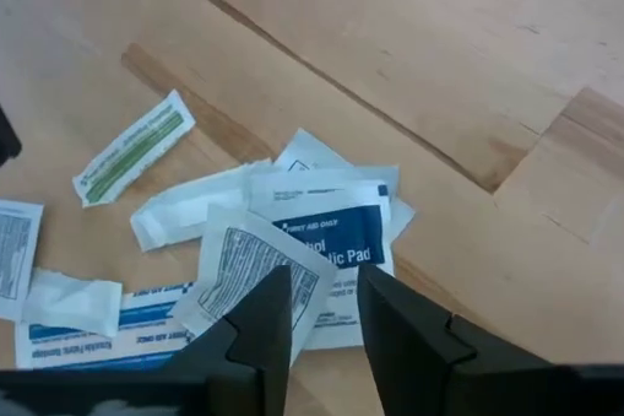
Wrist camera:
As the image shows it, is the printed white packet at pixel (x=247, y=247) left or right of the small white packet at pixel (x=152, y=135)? right
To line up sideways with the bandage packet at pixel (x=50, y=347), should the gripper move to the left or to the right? left
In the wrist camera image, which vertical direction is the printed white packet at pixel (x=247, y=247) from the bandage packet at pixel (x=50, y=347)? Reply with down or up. up
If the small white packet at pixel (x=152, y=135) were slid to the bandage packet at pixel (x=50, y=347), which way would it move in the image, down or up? down
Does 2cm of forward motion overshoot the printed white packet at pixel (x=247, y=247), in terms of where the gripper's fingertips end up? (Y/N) N
